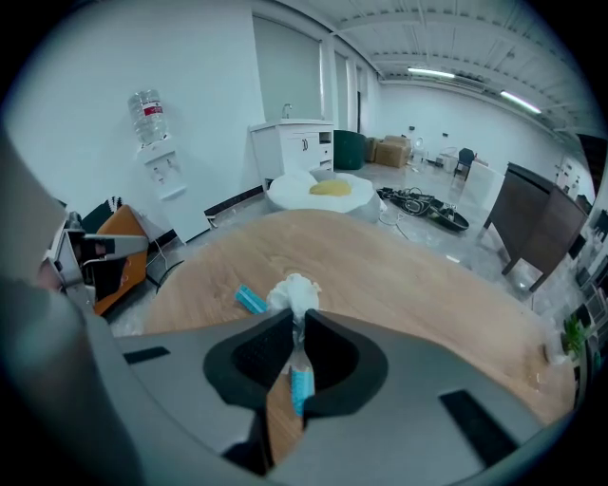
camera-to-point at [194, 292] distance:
20.0 cm
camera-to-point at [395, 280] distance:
19.1 cm
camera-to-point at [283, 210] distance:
90.5 cm
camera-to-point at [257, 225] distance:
33.7 cm
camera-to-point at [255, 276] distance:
22.2 cm
